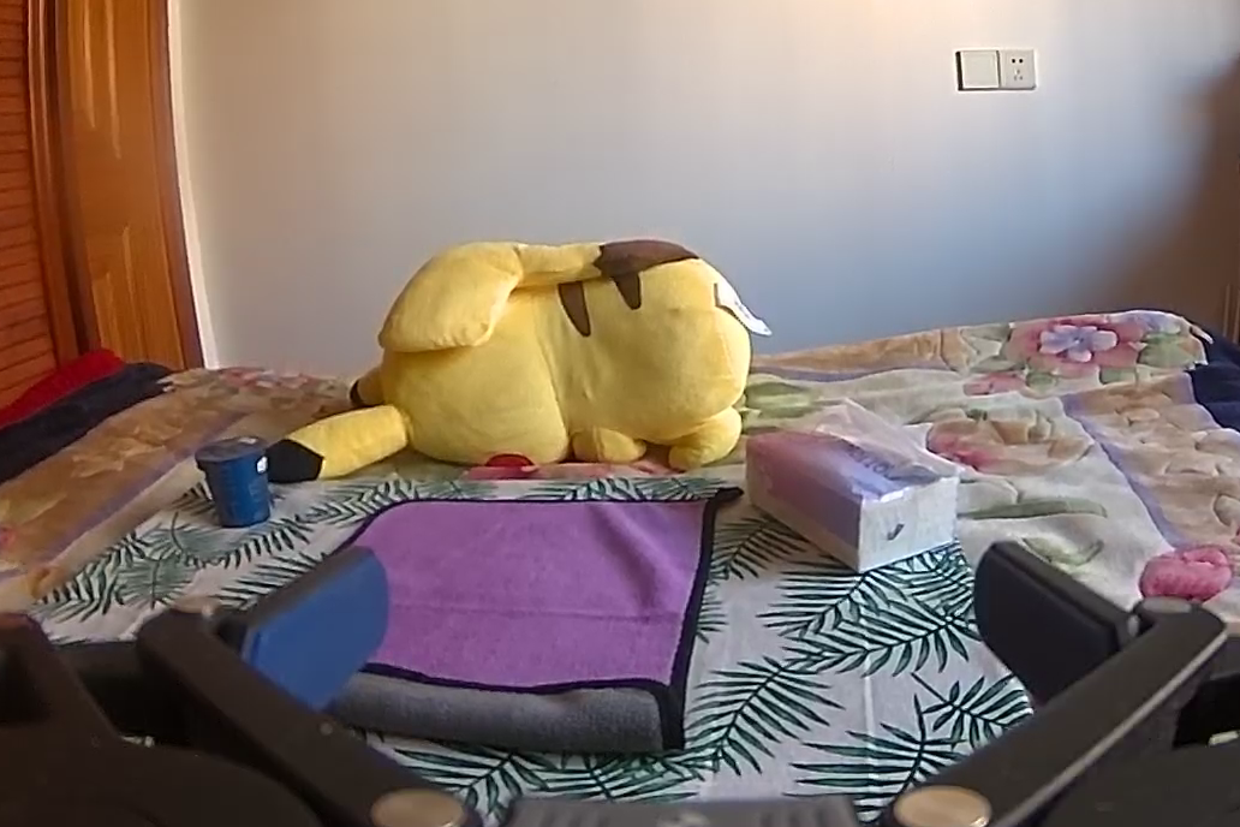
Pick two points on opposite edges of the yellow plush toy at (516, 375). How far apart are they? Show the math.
Real span ≈ 21.3 cm
Edges: (512, 244), (519, 456)
Span in the image = √((519 − 512)² + (456 − 244)²) = 212 px
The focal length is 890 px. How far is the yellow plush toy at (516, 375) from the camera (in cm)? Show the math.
Distance = focal length × real span / span in the image = 890 × 21.3 / 212 = 89.4 cm
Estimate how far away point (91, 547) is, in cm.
64.7
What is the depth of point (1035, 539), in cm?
62.1
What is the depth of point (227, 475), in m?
0.668
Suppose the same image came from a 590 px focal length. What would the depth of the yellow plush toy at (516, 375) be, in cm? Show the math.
Distance = focal length × real span / span in the image = 590 × 21.3 / 212 = 59.3 cm
